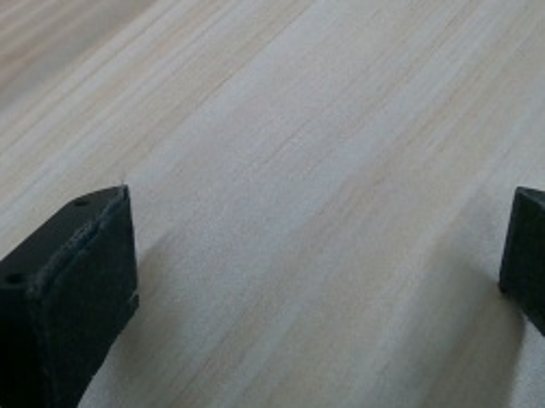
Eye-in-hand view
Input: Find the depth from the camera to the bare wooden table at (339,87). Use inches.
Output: 5in.
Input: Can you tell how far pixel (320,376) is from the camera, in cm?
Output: 10cm.
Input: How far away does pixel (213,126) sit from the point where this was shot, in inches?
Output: 5in.
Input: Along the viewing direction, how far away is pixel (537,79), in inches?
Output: 5in.
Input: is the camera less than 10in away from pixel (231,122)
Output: Yes.
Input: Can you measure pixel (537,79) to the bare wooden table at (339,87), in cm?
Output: 6cm.
